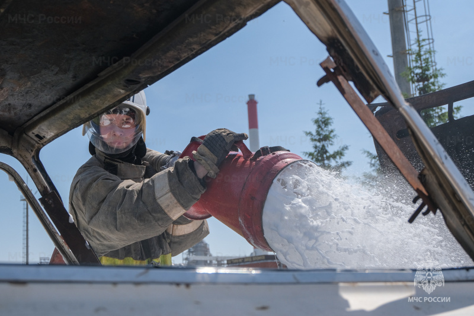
The firefighter's glove at (216, 149) sits 2.43 m from the camera.
Going straight from the white helmet at (119, 125) to the yellow reflective stripe at (135, 262) covers 0.62 m.
The white helmet at (119, 125) is at a depth of 2.76 m.
Looking through the camera, the firefighter at (140, 189) is about 2.51 m away.
The metal bracket at (376, 130) has a depth from the camera of 1.60 m.
